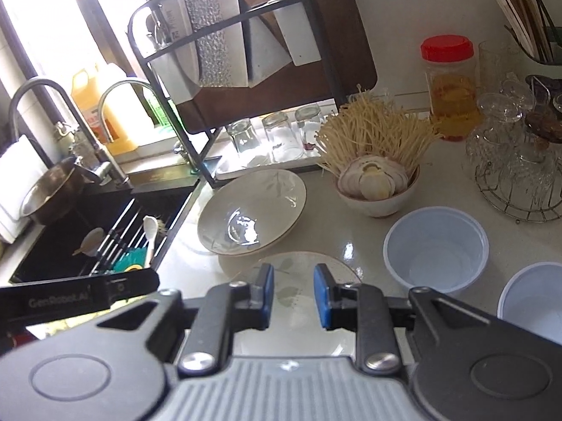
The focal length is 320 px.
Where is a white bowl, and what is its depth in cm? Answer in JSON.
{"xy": [383, 207], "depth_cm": 37.6}
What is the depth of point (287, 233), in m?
0.431
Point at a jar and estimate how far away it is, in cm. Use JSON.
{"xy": [447, 54], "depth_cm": 41.7}
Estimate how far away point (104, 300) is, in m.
0.137
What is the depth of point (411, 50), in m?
0.506
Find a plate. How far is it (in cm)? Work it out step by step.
Location: (251, 211)
Opposite edges: (200, 242), (303, 182)
Apparent size = √((303 − 200)² + (242 − 182)²) = 119 px
Physical size ≈ 18.5 cm
Distance = focal length × physical size / apparent size = 320 × 18.5 / 119 = 49.7 cm
